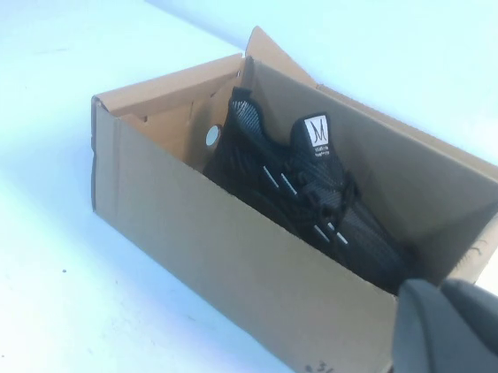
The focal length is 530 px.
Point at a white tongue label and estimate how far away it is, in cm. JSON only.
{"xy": [317, 127], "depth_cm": 50.7}
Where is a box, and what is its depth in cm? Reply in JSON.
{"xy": [445, 202], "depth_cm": 51.3}
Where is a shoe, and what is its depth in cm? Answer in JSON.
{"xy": [297, 183], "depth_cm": 50.4}
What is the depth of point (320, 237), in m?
0.49
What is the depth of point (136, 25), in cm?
95.9
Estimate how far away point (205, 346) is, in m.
0.43
